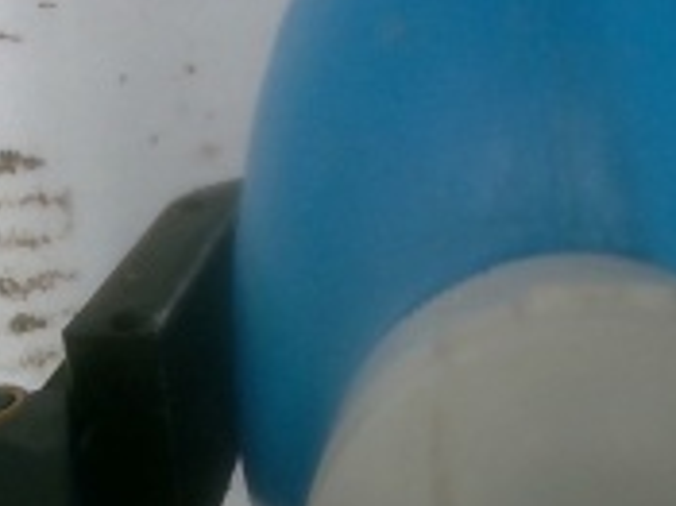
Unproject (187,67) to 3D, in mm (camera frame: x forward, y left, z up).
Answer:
(226, 39, 49)

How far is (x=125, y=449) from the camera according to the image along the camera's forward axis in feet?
0.26

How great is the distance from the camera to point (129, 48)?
22.6 centimetres

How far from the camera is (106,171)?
0.23m

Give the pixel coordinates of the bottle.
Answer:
(531, 137)

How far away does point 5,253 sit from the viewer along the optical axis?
0.796 feet

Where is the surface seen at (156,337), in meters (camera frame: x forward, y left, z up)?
(0.077, 0.016, -0.007)

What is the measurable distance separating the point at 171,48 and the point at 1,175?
0.06 m

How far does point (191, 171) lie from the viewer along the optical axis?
231 mm

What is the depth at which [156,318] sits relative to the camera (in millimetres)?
78

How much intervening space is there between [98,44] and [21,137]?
33 millimetres

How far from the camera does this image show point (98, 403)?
7.9cm

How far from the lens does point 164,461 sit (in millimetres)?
80
